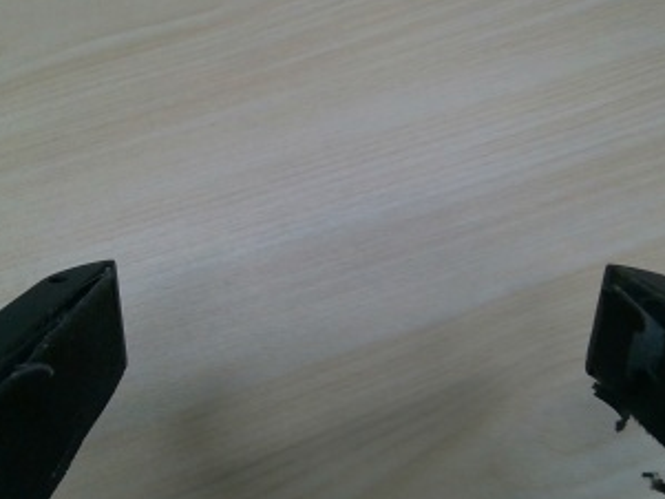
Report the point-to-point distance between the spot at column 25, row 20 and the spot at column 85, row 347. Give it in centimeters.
14.3 cm

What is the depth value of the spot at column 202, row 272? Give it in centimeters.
12.8 cm

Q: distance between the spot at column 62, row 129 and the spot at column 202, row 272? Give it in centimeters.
6.6 cm

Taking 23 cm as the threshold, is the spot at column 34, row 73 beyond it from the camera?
No

